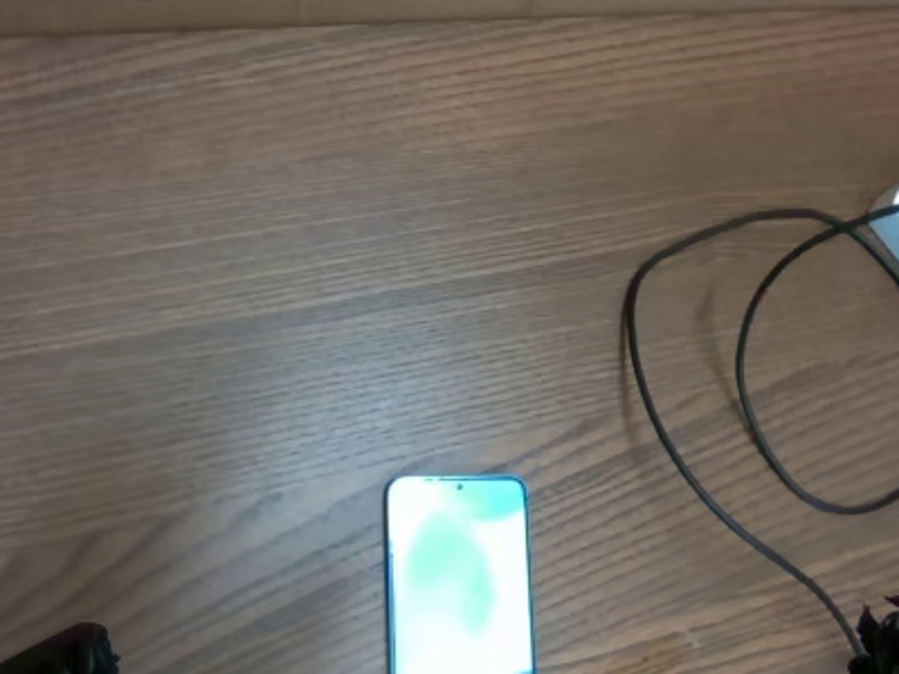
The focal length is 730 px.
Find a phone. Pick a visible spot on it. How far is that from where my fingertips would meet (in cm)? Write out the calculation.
Where the fingertips would meet: pixel (464, 663), depth: about 9.5 cm
Phone: pixel (457, 517), depth: about 38.0 cm
Ahead = object depth - fingertip depth = 38.0 - 9.5 = 28.5 cm
Right of the fingertips: about -0.7 cm
Down from the fingertips: about 2.5 cm
Distance = sqrt(ahead^2 + right^2 + down^2) = sqrt(28.5^2 + (-0.7)^2 + 2.5^2) = 28.6 cm
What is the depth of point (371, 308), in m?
0.396
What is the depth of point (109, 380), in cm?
35.2
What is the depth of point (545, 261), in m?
0.432
